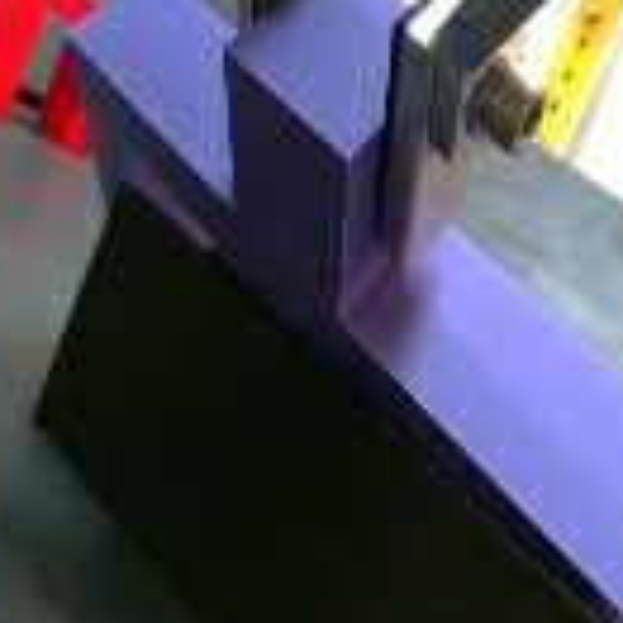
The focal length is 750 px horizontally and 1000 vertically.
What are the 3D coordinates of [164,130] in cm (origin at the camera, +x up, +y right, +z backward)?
(3.1, -3.4, -17.0)

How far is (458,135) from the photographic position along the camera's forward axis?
0.114 meters

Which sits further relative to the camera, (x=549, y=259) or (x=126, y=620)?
(x=549, y=259)

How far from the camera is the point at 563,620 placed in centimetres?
12.2

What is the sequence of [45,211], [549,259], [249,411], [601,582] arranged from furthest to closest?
[549,259] → [45,211] → [249,411] → [601,582]

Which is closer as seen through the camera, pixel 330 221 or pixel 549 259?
pixel 330 221

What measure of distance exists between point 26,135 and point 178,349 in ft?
0.953

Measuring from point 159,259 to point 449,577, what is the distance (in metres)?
0.079

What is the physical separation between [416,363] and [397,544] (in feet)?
0.084

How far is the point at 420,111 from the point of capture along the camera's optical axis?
0.114 metres

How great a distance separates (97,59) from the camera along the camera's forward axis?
18.0 centimetres

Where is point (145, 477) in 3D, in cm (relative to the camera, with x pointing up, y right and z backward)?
(-2.7, -3.6, -16.2)

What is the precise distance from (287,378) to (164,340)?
1.23 inches

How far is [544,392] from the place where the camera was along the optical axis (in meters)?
0.143

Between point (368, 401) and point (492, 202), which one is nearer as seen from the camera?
point (368, 401)

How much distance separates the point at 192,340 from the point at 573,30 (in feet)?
1.506

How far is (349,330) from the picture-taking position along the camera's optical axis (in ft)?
0.474

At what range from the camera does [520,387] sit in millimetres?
143

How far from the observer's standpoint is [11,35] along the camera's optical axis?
379 mm

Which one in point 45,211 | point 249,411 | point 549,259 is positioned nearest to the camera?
point 249,411

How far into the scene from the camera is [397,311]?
148 millimetres

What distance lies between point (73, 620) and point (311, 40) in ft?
0.290

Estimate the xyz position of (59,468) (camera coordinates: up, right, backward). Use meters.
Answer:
(-0.027, -0.057, -0.168)
